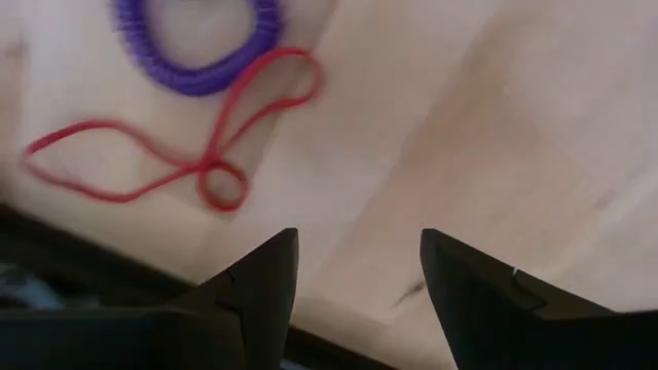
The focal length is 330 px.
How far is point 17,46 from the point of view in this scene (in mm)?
118

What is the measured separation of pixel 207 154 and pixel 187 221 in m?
0.035

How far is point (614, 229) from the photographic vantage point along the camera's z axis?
13.6 centimetres

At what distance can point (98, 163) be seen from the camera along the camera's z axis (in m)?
0.137

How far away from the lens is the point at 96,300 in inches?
5.63

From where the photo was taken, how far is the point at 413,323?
16.6cm

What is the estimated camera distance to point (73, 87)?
12.4cm

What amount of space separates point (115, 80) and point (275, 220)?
0.080m

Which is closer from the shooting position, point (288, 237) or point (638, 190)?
point (288, 237)

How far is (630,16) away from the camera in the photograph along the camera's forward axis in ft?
0.340

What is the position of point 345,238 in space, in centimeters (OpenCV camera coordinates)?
(0.6, 2.2, 14.6)

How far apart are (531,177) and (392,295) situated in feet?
0.261

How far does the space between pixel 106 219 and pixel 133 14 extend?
0.291 feet

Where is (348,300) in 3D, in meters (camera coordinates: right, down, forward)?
(0.008, 0.055, 0.162)

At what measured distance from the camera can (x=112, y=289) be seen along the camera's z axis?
0.145 meters

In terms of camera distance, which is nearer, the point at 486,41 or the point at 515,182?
the point at 486,41
